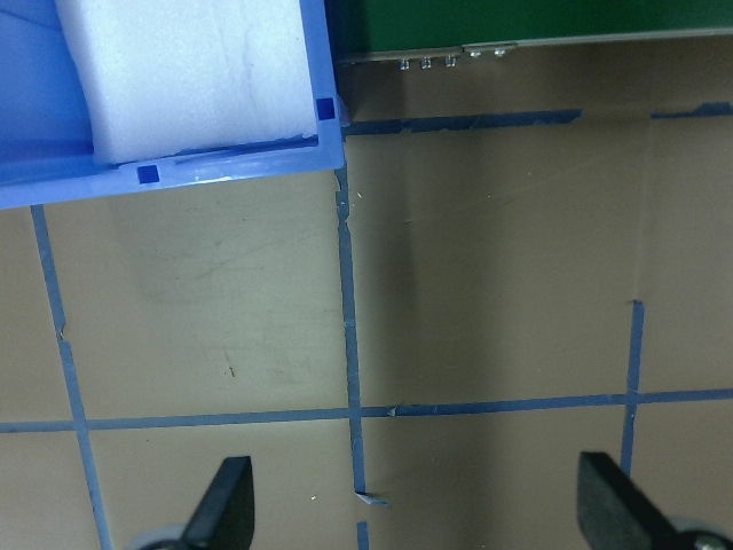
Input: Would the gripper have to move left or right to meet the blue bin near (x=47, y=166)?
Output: Left.
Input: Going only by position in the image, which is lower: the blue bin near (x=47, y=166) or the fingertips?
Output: The fingertips.
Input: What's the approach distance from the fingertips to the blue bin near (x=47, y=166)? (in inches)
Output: 7.1 in.
